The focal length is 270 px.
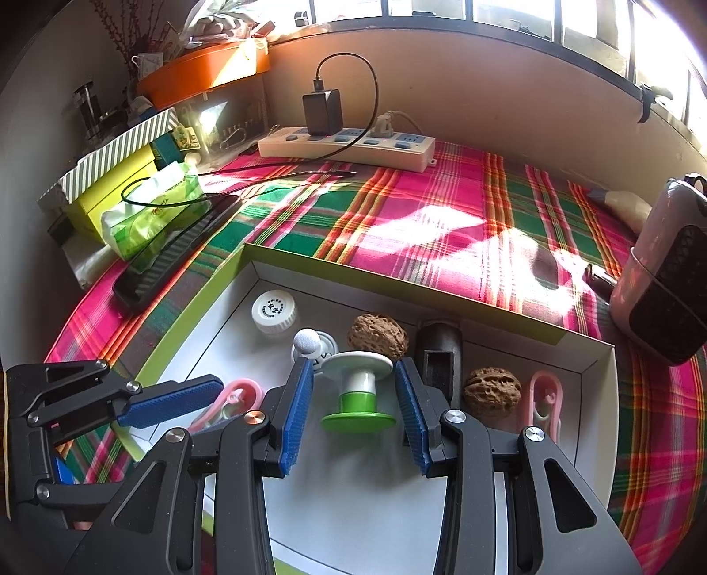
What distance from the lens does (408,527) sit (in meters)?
0.09

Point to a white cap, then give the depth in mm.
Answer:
(274, 310), 152 mm

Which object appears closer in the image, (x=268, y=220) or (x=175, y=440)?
(x=175, y=440)

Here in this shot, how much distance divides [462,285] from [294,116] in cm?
49.0

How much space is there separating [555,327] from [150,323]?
279mm

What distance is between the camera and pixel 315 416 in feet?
0.43

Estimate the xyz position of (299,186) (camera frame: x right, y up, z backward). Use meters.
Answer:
(-0.058, 0.124, -0.285)

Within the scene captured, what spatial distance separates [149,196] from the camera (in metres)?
0.23

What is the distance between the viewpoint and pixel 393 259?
196mm

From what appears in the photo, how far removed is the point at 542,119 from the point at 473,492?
465mm

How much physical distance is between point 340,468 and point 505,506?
8.7cm

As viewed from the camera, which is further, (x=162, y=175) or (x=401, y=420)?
(x=162, y=175)

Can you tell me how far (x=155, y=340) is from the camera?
0.17 meters

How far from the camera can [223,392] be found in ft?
0.40

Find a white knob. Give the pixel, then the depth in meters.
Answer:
(309, 345), 0.123 meters

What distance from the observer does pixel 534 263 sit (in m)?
0.19

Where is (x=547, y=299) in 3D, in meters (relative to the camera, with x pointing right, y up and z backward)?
(0.145, -0.002, -0.164)

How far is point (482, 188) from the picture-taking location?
26.5 centimetres

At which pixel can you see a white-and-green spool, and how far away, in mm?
(359, 394), 110 mm

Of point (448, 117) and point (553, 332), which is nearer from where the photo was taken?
point (553, 332)
